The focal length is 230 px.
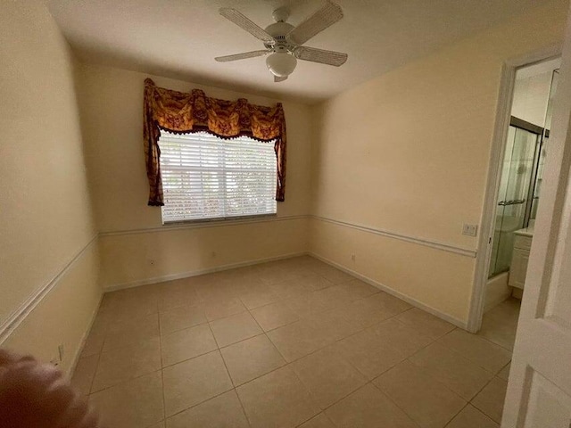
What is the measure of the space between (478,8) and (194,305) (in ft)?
11.3

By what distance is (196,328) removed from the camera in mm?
2107

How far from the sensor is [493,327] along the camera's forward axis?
7.04 feet

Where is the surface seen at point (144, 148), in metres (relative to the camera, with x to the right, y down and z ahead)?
(-1.65, -0.77, 2.70)

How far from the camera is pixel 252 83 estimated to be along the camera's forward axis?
2.91 metres

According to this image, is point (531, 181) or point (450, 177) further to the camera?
point (531, 181)

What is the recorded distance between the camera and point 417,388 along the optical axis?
1.52 metres

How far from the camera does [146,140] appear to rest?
268 centimetres

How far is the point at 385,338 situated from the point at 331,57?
2321 mm

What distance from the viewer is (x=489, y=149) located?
1874mm

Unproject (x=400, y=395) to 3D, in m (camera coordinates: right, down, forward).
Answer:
(0.73, 1.15, 1.46)

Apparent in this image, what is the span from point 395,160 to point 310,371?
224cm

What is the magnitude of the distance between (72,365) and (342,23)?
10.4 ft

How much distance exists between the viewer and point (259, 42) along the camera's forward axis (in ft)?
6.68

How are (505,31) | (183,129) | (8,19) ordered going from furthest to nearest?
(183,129), (505,31), (8,19)

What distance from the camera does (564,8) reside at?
1457mm

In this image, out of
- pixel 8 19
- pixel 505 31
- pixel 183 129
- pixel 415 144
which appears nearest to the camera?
pixel 8 19

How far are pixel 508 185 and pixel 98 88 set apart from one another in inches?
179

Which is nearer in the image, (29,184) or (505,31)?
(29,184)

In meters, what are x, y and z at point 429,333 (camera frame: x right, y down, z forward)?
(1.29, 1.07, 2.07)

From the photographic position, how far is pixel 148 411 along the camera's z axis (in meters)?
1.34

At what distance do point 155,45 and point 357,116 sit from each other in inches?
91.5

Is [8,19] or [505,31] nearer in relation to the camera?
[8,19]
